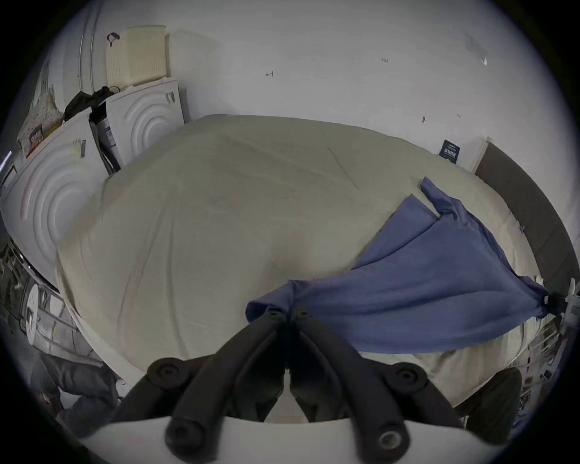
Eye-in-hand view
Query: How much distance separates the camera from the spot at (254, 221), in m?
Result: 0.269 m.
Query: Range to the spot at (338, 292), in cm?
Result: 19.4 cm.
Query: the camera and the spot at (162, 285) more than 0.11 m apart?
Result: Yep
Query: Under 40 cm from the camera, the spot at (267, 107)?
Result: Nope
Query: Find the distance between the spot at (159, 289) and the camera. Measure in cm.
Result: Roughly 18.3 cm.
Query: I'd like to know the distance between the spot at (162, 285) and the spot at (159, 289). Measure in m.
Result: My estimate is 0.008 m.
